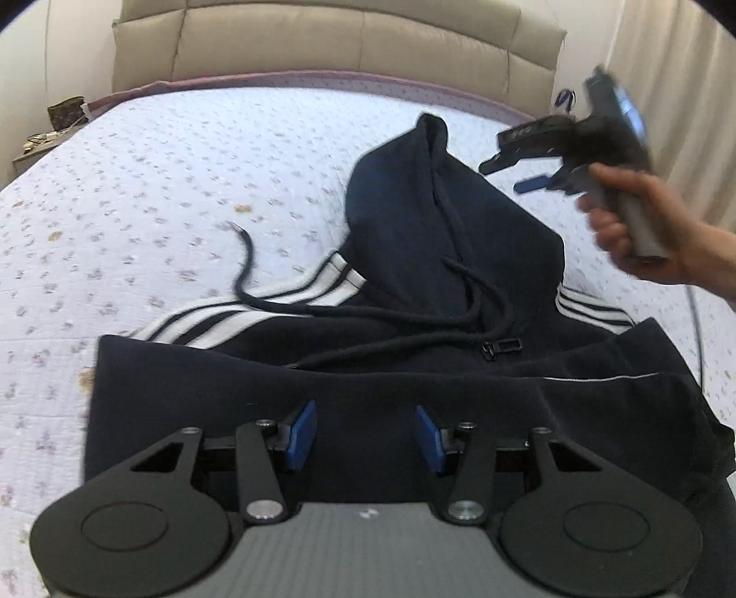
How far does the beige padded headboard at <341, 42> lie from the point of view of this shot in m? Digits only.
0.87
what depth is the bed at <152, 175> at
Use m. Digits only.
0.36
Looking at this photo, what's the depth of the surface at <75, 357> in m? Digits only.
0.17
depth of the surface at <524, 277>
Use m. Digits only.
0.28
